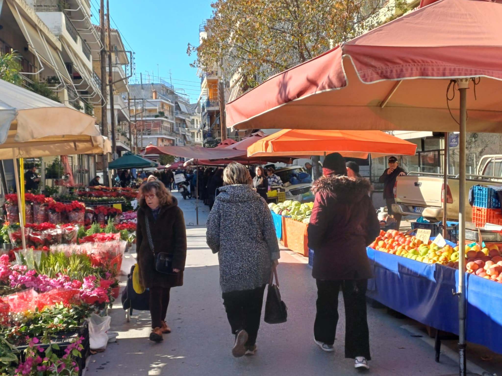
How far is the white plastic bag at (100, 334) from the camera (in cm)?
511.7
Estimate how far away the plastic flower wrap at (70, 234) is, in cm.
825.8
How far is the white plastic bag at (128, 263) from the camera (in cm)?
793.0
